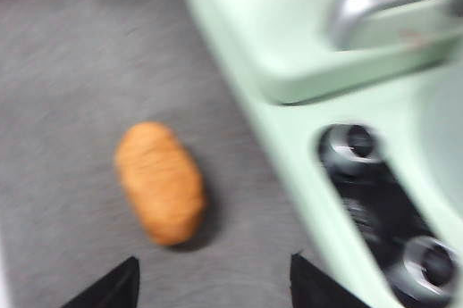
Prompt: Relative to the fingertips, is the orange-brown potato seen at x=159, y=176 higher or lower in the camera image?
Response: higher

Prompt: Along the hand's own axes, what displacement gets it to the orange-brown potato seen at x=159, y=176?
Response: 3.7 cm left, 2.8 cm down, 14.6 cm forward

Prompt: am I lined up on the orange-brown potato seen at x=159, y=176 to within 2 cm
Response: nope

